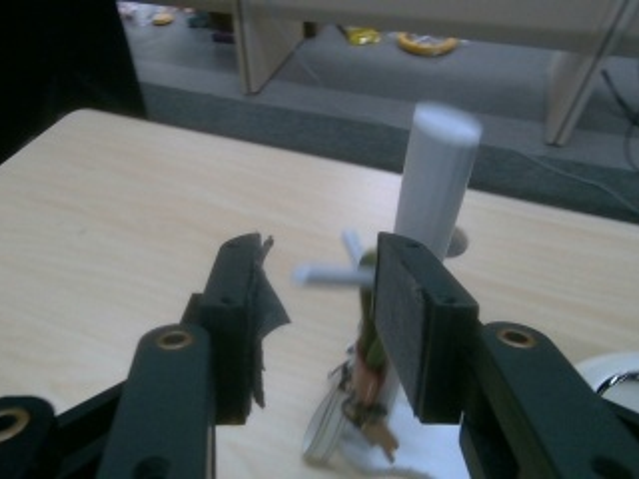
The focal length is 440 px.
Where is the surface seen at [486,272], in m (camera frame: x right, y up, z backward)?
(0.155, -0.031, -0.422)

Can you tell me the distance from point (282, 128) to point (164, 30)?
3.786 ft

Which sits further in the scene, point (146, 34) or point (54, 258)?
point (146, 34)

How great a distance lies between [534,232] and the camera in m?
0.46

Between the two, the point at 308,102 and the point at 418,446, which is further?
the point at 308,102

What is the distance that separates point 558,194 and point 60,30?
1572 millimetres

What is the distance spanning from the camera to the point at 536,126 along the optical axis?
5.455 ft

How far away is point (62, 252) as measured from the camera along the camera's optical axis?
1.405 ft

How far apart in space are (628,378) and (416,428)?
16.8cm

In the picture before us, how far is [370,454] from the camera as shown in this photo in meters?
0.31

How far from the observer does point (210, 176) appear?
1.674 feet

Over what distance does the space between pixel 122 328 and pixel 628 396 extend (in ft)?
1.31

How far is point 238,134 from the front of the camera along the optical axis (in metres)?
1.64

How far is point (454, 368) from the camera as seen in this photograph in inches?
3.01

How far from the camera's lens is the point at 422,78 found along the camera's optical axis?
6.242ft

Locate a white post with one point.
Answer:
(432, 180)

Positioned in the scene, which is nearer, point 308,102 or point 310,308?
point 310,308

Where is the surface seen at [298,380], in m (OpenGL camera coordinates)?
(-0.017, -0.112, -0.347)
